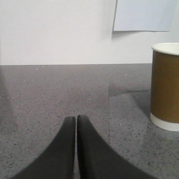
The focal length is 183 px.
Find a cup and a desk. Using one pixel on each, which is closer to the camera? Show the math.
Cup: at (174, 85), depth ≈ 26.8 cm
Desk: at (34, 112), depth ≈ 33.8 cm
Depths: 26.8 < 33.8
Closer to the camera: cup
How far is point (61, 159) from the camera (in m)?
0.069
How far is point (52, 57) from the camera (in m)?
0.657
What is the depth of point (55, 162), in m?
0.068
